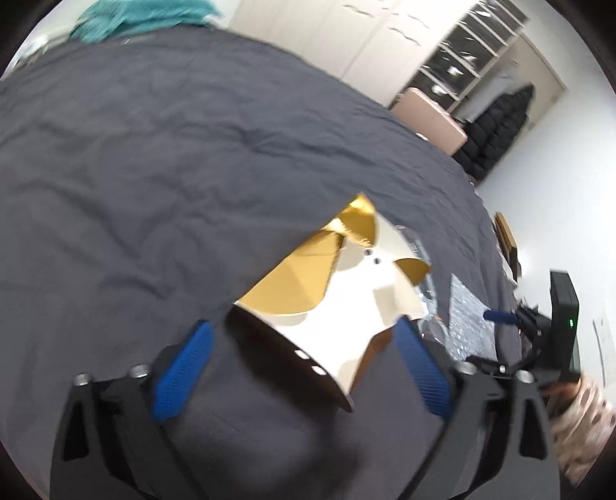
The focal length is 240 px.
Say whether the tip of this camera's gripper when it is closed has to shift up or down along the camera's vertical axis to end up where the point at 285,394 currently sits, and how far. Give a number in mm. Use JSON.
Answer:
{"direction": "down", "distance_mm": 46}

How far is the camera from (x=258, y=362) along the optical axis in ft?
0.417

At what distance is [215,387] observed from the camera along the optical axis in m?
0.108

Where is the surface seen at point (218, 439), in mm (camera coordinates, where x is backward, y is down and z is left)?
(-91, 96, 46)

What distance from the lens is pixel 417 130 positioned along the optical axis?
1066 mm

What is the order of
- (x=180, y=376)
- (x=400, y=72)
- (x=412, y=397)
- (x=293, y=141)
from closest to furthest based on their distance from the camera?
(x=180, y=376), (x=412, y=397), (x=293, y=141), (x=400, y=72)

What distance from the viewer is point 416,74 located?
3.906ft

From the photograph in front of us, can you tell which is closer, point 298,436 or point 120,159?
point 298,436

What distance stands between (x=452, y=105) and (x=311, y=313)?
76.26 inches

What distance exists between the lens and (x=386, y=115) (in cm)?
78.2

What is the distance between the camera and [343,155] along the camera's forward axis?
332 millimetres

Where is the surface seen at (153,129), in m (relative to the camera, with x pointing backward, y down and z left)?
(-0.186, -0.136, 0.160)

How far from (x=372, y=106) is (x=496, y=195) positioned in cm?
167.9

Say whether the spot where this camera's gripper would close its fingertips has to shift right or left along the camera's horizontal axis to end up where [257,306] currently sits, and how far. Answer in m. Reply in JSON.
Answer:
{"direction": "left", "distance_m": 0.028}

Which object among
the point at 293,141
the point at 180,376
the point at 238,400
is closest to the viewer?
the point at 180,376

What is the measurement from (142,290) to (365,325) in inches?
5.43

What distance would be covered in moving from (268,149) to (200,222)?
0.139 metres

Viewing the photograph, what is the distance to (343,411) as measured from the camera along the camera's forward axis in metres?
0.132

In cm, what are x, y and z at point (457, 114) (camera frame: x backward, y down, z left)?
(-150.7, -129.4, -137.2)

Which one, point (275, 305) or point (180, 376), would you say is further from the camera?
point (275, 305)

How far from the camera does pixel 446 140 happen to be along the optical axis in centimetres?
102.6

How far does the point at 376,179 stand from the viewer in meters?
0.337

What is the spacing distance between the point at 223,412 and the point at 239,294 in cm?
7.5

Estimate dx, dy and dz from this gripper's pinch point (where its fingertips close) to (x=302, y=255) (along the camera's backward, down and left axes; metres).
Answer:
(-0.039, -0.036, 0.001)

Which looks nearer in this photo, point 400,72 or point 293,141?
point 293,141

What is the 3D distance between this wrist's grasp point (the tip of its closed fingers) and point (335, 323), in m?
0.021

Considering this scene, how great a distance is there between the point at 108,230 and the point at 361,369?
189mm
